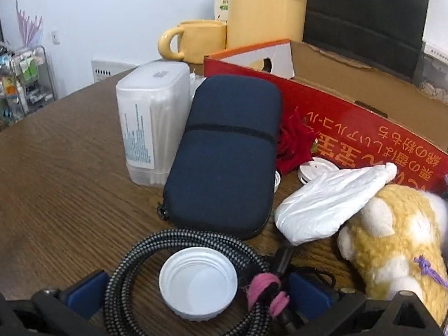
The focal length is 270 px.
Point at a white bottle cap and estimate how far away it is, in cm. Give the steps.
Pixel: (198, 289)
Edges: (171, 309), (224, 255)
Size in the image = sqrt((224 - 171)^2 + (309 - 255)^2) = 76 px
True size ≈ 3.9 cm
Depth = focal length * true size / size in the image = 270 * 3.9 / 76 = 13.9 cm
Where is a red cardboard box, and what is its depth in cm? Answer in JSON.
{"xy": [365, 120], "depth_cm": 18.2}
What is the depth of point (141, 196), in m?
0.21
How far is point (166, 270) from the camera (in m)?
0.14
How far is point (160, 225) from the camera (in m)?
0.19
